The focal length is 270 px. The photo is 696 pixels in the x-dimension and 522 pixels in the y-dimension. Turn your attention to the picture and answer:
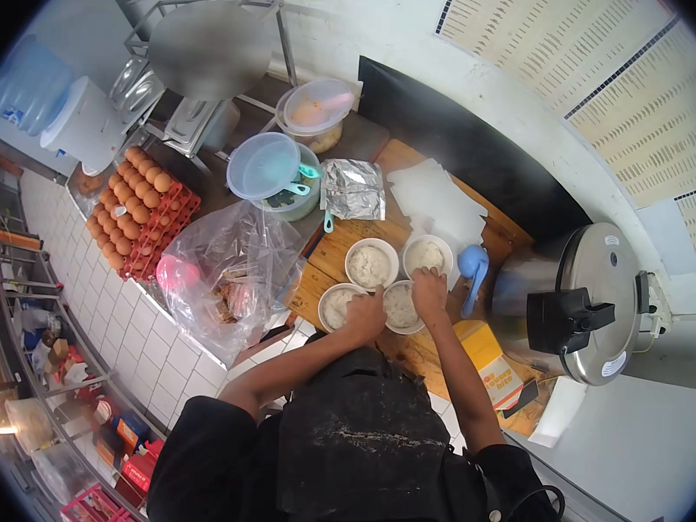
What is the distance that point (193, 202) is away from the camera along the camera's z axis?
2.045ft

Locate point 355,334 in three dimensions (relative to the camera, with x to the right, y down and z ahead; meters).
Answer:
(0.014, 0.135, 0.480)

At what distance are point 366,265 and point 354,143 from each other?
0.342 m

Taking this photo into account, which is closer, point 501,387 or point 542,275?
point 501,387

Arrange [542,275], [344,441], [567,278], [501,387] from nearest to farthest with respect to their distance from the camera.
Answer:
[344,441] → [567,278] → [501,387] → [542,275]

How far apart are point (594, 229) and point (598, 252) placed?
0.052 meters

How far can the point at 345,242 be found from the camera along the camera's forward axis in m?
0.709

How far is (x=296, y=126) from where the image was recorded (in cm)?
57.2

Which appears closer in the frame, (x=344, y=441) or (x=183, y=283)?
(x=344, y=441)

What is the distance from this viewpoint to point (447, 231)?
70.9 cm

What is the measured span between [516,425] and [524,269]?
0.516 meters

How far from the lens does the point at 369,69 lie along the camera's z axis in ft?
1.747

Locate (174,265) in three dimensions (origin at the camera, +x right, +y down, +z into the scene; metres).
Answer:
(-0.319, 0.006, 0.419)

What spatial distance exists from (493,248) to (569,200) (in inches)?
10.95

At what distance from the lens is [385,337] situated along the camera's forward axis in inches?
26.15

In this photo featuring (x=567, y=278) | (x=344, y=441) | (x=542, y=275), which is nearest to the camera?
(x=344, y=441)

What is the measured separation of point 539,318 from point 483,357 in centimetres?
16.8

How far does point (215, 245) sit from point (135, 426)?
1270mm

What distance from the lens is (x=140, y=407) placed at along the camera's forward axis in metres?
1.126

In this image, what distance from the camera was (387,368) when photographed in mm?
437

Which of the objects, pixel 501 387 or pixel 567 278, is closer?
pixel 567 278

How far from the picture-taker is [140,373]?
1154 millimetres

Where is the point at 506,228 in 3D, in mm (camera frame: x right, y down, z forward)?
(488, -105, 720)
